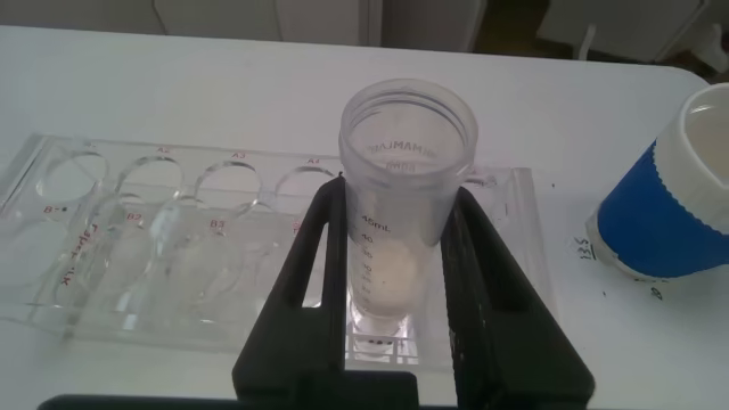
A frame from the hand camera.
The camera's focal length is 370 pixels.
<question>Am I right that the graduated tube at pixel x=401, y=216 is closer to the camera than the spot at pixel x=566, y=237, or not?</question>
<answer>Yes</answer>
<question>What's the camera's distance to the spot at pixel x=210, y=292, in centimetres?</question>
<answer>15.3 cm</answer>
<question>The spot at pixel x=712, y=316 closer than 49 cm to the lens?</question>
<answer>Yes</answer>
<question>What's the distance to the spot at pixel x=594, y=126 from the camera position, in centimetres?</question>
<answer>27.3 cm</answer>
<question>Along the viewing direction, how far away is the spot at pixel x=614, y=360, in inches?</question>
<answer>7.7 in</answer>
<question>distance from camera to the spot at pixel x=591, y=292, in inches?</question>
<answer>8.4 in</answer>
